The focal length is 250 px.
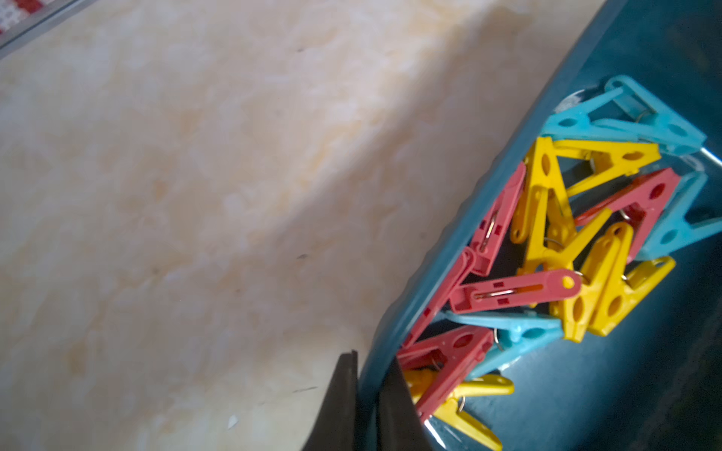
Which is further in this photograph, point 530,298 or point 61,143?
point 61,143

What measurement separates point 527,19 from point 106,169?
0.981ft

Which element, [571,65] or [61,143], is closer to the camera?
[571,65]

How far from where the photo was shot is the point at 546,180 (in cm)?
13.0

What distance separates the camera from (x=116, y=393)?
15.3 cm

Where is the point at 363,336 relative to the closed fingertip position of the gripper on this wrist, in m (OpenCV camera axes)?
(0.001, 0.012, 0.051)

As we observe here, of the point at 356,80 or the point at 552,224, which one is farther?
the point at 356,80

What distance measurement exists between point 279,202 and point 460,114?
0.126m

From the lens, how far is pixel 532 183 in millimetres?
129

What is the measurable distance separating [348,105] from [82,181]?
191mm

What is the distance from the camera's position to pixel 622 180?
0.136m

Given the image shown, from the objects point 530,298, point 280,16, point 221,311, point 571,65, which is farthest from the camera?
point 280,16

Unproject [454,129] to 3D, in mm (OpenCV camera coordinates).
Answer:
(58, -55, 159)

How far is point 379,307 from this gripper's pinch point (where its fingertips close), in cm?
5.4

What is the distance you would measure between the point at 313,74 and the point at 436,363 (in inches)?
7.04

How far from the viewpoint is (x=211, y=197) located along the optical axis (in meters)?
0.165

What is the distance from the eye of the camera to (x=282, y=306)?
152 millimetres

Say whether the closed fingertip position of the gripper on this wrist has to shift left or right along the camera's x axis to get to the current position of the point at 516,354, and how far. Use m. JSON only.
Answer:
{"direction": "right", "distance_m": 0.073}

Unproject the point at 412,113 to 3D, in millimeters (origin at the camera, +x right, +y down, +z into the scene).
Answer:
(33, -66, 162)

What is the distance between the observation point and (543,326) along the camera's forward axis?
11.9 centimetres

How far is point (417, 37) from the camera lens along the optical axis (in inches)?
6.65

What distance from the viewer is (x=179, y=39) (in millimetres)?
185

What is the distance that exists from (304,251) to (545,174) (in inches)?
5.47

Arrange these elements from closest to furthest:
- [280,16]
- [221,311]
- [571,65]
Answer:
[571,65], [221,311], [280,16]

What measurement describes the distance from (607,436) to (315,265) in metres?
0.178

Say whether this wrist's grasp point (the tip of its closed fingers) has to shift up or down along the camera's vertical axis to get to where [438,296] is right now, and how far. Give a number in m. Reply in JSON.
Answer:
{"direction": "up", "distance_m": 0.018}

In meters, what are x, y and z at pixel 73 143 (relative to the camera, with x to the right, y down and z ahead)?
(-0.206, -0.053, 0.180)
